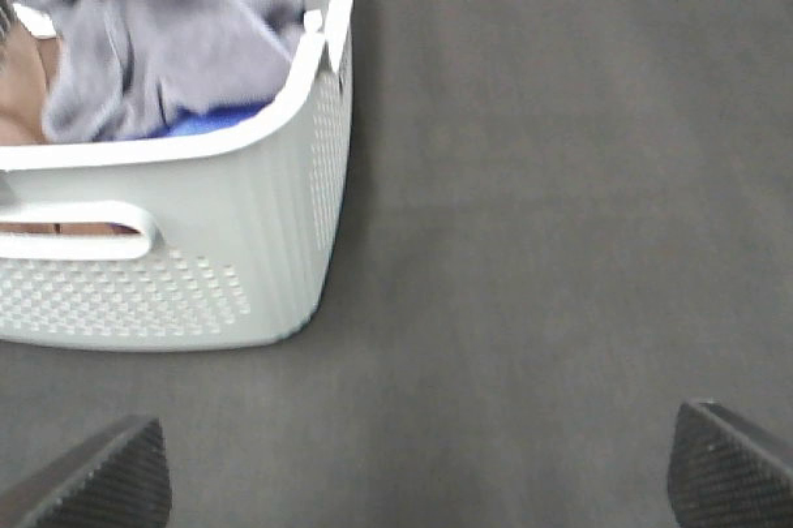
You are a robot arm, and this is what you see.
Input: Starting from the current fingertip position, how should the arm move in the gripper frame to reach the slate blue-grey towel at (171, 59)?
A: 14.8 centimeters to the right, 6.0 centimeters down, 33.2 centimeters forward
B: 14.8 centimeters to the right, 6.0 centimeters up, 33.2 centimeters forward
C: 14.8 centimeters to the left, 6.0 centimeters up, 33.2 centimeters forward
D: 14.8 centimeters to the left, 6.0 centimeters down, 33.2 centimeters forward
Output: C: 14.8 centimeters to the left, 6.0 centimeters up, 33.2 centimeters forward
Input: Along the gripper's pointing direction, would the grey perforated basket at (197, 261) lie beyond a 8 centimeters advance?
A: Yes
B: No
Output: A: Yes
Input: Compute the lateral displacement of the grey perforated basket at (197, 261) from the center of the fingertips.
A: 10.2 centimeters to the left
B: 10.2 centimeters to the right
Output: A: 10.2 centimeters to the left
